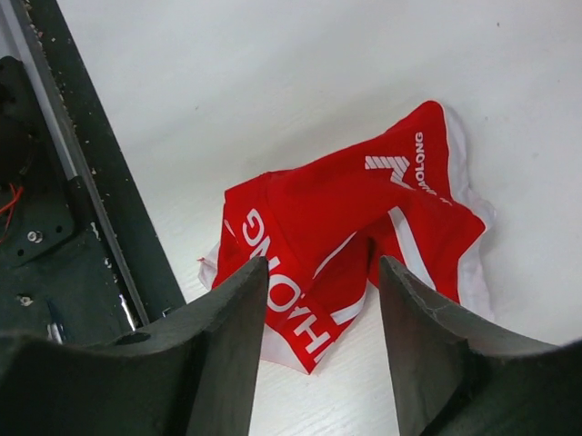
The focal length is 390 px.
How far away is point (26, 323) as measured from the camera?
13.48 inches

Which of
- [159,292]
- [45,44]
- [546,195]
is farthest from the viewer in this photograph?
[45,44]

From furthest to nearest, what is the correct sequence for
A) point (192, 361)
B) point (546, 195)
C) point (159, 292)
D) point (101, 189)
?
1. point (101, 189)
2. point (159, 292)
3. point (546, 195)
4. point (192, 361)

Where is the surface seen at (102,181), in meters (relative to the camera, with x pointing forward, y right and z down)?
(0.359, -0.164, -0.032)

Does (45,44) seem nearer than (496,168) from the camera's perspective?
No

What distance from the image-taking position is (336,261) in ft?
0.836

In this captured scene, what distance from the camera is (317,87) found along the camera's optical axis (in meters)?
0.317

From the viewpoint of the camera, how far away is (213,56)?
350 mm

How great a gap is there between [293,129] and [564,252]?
0.216 meters

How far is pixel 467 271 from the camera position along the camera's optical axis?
9.69 inches

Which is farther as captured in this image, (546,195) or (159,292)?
(159,292)

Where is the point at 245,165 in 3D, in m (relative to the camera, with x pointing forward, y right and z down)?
(0.322, -0.035, -0.042)

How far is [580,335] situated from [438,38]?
0.236 meters

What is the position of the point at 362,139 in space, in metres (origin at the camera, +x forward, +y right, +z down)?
(0.300, 0.056, -0.061)

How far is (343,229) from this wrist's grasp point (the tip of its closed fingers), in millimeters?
63

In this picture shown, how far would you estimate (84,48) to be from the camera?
39.0cm

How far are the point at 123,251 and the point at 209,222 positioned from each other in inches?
3.22

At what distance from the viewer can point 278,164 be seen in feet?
1.034

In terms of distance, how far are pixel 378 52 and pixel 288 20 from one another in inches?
3.34

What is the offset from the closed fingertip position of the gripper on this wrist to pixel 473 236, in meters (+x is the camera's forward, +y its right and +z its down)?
(0.079, 0.098, -0.006)

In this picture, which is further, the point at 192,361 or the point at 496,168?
the point at 496,168

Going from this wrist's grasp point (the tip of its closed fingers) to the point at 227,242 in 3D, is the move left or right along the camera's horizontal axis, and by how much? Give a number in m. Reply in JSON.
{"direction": "left", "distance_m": 0.056}

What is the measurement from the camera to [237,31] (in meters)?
0.348

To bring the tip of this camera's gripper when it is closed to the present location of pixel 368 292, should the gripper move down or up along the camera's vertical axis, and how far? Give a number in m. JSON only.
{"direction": "down", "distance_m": 0.036}

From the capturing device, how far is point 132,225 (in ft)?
1.129

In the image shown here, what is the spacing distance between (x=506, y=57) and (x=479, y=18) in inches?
1.55

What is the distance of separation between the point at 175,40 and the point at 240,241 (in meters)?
0.227
